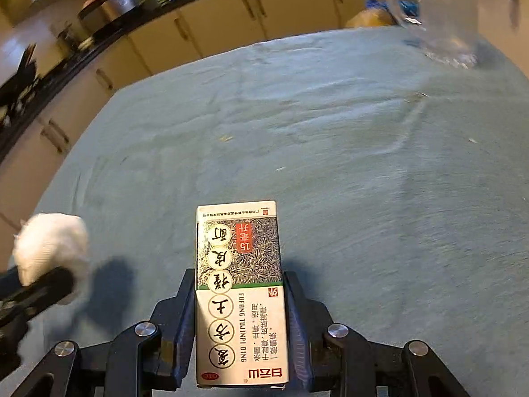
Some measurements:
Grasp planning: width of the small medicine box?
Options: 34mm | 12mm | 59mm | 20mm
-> 34mm
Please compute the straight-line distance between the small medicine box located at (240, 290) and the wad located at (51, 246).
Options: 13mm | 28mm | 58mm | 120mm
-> 120mm
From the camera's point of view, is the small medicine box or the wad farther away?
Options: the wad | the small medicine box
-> the wad
